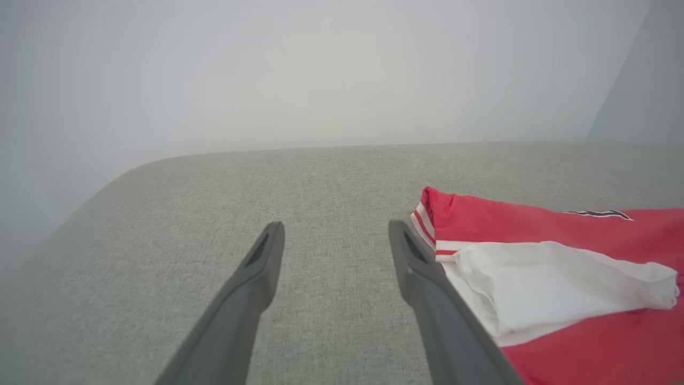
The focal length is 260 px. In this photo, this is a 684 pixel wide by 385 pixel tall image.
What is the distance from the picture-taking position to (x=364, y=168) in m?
0.357

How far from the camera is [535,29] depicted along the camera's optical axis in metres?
0.502

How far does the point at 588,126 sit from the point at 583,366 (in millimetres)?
716

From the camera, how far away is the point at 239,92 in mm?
524

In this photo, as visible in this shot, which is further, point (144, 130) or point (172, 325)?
point (144, 130)

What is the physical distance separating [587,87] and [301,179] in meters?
0.683

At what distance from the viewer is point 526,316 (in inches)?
6.15

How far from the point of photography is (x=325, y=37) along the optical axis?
0.485 meters

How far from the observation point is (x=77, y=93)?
0.495 meters

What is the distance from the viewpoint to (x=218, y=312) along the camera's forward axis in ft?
0.210

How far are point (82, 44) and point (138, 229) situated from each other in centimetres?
43.0

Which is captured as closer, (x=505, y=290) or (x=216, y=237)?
(x=505, y=290)

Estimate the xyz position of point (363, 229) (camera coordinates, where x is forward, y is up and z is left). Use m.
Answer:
(0.255, -0.044, -0.020)

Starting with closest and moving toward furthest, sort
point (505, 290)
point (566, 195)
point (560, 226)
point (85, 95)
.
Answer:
point (505, 290) → point (560, 226) → point (566, 195) → point (85, 95)

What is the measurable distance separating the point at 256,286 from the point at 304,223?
7.59 inches

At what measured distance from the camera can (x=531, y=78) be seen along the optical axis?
1.823 feet

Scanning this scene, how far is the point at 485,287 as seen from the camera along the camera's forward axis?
0.172 meters

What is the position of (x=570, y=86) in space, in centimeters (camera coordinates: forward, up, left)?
(57.2, 21.6, -50.9)

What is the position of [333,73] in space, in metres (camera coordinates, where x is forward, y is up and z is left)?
(0.520, 0.218, 0.018)

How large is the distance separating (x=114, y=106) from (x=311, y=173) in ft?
1.554

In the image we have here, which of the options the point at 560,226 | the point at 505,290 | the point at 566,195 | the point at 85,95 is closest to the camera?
the point at 505,290

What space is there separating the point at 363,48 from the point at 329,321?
1.568 ft

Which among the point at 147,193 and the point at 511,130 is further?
the point at 511,130
